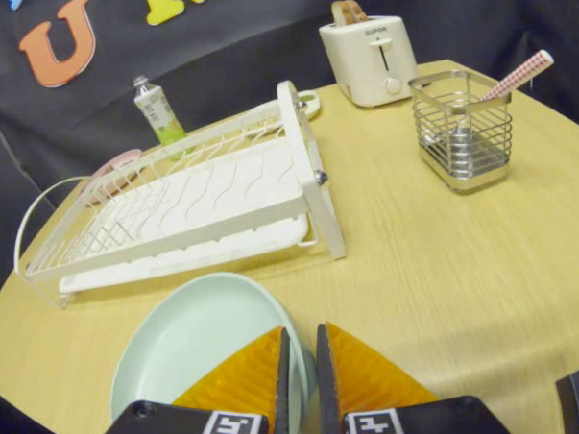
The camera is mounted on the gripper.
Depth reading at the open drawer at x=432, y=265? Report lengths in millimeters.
The camera can't see the open drawer from here.

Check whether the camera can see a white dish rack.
yes

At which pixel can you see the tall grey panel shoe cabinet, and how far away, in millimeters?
The camera can't see the tall grey panel shoe cabinet from here.

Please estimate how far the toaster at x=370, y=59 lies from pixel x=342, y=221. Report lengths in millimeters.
Approximately 318 mm.

